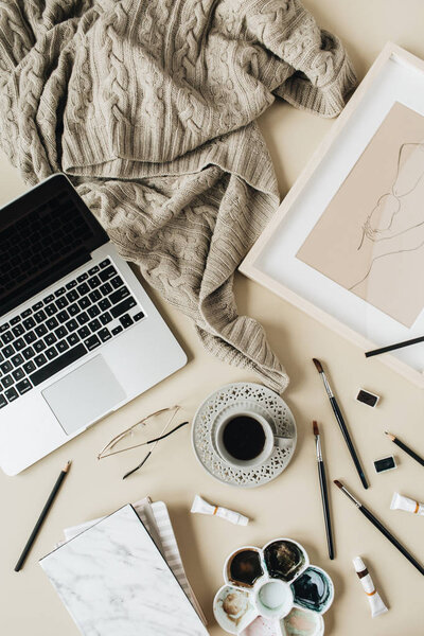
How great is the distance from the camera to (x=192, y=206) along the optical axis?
85 centimetres

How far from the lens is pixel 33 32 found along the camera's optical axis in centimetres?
88

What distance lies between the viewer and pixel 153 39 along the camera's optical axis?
830mm

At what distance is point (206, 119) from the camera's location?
806 mm

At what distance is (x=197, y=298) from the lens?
31.8 inches

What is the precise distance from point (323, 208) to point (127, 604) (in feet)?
2.08

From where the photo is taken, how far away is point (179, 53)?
2.75ft

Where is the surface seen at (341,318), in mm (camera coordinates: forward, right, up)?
(797, 191, -1)

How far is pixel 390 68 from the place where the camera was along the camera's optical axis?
813mm

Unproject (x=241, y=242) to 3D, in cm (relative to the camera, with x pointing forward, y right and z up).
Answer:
(82, 4, 11)

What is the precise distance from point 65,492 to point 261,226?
0.51 metres

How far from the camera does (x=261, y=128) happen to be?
87cm

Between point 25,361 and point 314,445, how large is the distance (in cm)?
45

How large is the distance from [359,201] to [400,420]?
0.33m

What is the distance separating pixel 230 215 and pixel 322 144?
0.17m

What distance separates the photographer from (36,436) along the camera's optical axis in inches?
32.3

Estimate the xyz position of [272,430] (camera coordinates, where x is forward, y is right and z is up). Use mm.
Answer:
(790, 89, -165)

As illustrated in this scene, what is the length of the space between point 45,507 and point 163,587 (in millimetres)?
217
